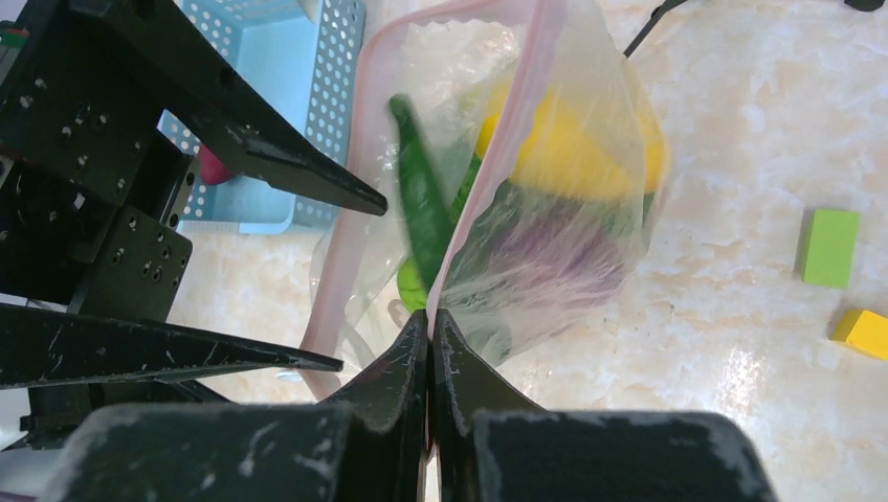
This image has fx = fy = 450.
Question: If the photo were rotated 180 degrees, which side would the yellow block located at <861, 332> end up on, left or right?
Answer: Left.

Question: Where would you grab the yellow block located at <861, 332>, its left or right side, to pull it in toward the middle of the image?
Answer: Left.

